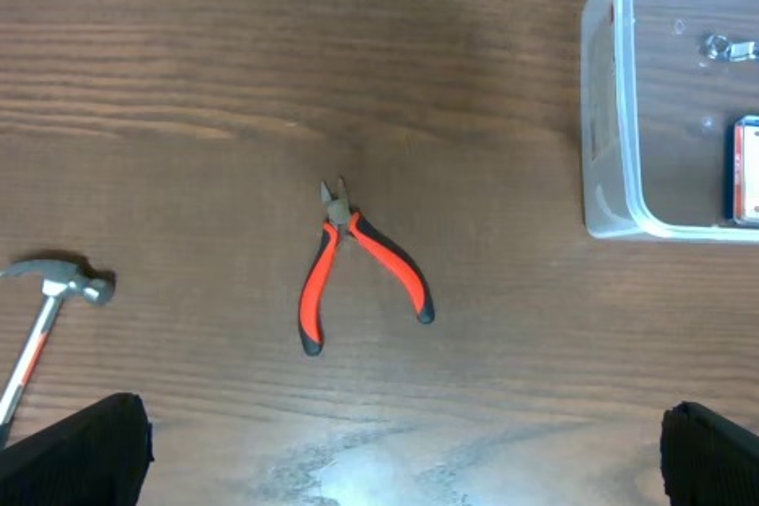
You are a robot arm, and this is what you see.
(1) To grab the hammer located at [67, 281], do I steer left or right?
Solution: Left
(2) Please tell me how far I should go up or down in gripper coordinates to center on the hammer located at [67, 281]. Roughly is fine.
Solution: Down 4 in
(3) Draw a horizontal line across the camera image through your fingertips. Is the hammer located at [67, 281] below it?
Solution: No
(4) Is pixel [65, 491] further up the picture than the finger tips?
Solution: No
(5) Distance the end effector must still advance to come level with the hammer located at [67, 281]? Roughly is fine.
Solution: 8 in
